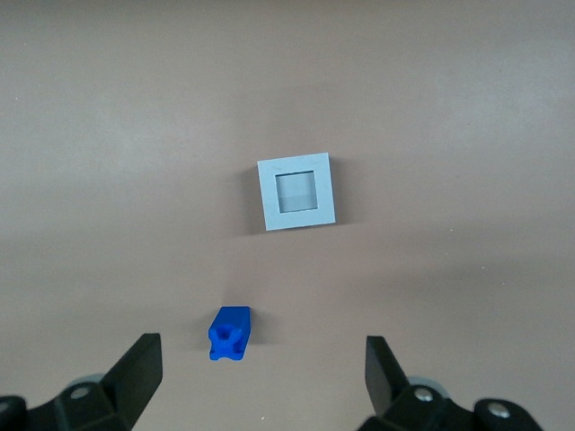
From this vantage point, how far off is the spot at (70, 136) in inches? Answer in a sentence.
Its depth is about 20.3 inches.
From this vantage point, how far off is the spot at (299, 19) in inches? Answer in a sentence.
Its depth is about 19.3 inches.
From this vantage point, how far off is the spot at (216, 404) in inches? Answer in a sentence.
Its depth is about 22.3 inches.
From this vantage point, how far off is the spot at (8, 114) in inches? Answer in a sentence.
Its depth is about 20.1 inches.
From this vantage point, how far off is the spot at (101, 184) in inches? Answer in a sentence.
Its depth is about 20.6 inches.
